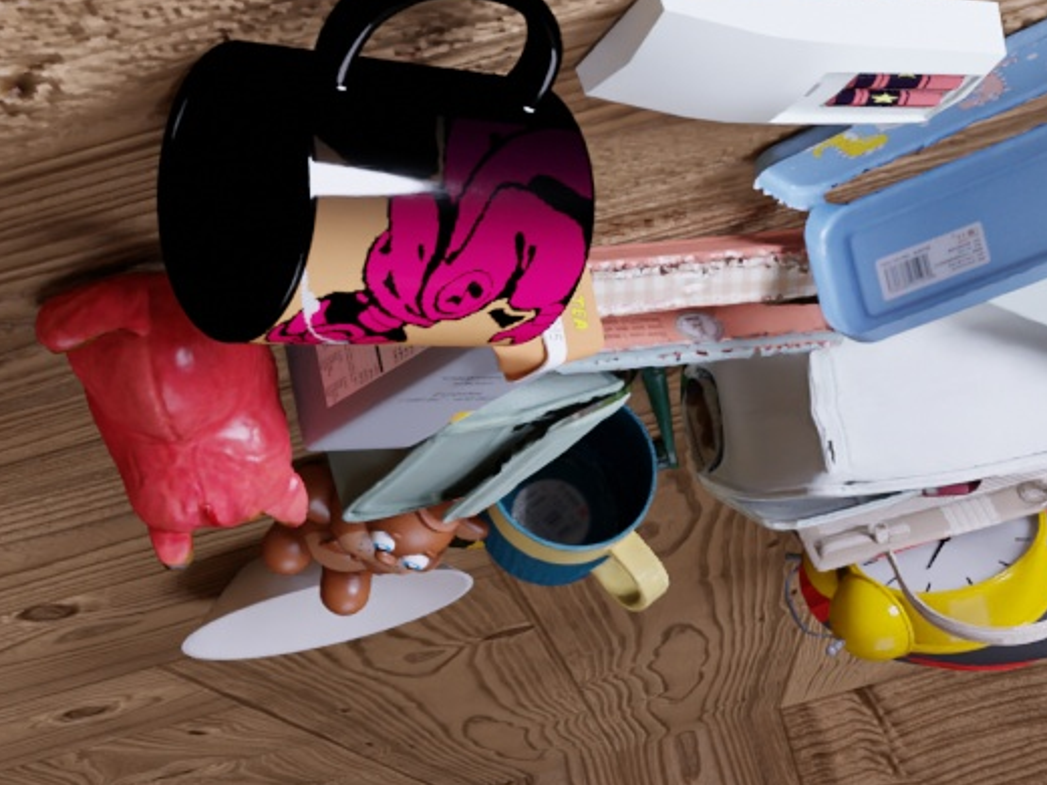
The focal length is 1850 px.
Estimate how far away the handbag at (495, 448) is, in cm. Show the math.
Edge pixels: (339, 502), (629, 394)
Physical size ≈ 13.1 cm
Size in pixels = √((629 - 339)² + (502 - 394)²) = 309 px
Depth = focal length × physical size / size in pixels = 1850 × 13.1 / 309 = 78.4 cm
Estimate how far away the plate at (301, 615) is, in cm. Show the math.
Edge pixels: (191, 632), (467, 593)
Physical size ≈ 16.5 cm
Size in pixels = √((467 - 191)² + (632 - 593)²) = 279 px
Depth = focal length × physical size / size in pixels = 1850 × 16.5 / 279 = 109.4 cm
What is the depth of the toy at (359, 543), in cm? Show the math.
Edge pixels: (293, 463), (483, 539)
Physical size ≈ 10.1 cm
Size in pixels = √((483 - 293)² + (539 - 463)²) = 205 px
Depth = focal length × physical size / size in pixels = 1850 × 10.1 / 205 = 91.1 cm
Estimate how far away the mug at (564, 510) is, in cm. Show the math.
Edge pixels: (624, 407), (625, 608)
Physical size ≈ 10.1 cm
Size in pixels = √((625 - 624)² + (608 - 407)²) = 201 px
Depth = focal length × physical size / size in pixels = 1850 × 10.1 / 201 = 93.0 cm
